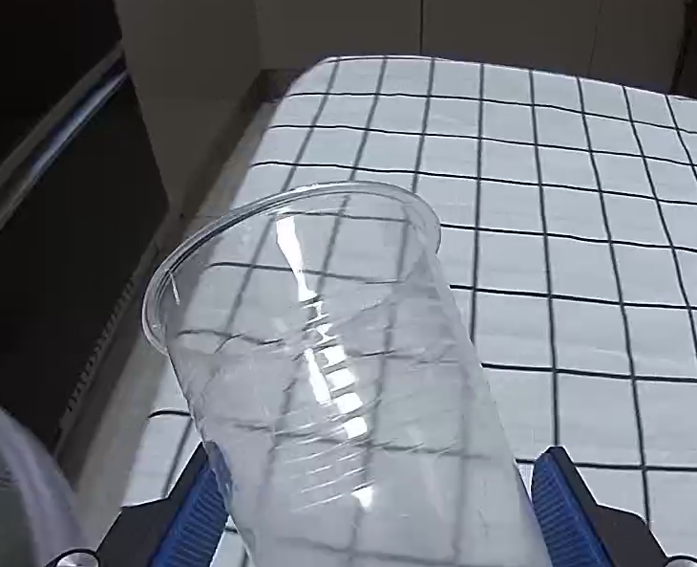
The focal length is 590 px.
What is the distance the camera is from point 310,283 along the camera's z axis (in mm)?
103

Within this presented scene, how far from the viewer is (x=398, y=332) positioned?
0.338 feet

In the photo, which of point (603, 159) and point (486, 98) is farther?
point (486, 98)

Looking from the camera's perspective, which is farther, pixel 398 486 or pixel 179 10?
pixel 179 10

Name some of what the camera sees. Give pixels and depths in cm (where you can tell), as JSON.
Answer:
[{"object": "clear plastic cup", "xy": [354, 431]}, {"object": "checked tablecloth", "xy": [669, 336], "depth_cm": 26.3}]

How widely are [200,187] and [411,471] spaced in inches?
39.17

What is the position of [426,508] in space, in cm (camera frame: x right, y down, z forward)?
(1.3, 3.8, 9.3)

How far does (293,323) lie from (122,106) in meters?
0.736

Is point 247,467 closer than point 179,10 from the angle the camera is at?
Yes

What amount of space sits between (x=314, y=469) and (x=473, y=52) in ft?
3.852

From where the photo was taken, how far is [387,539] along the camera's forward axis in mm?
92

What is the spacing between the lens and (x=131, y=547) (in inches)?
3.15

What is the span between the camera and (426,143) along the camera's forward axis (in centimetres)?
38.6

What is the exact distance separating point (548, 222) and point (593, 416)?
0.425ft

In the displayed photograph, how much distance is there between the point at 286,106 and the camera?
432 millimetres

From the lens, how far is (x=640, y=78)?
3.486 feet

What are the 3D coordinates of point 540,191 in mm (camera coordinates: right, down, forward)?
(118, -57, 346)

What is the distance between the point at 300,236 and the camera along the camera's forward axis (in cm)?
10.6
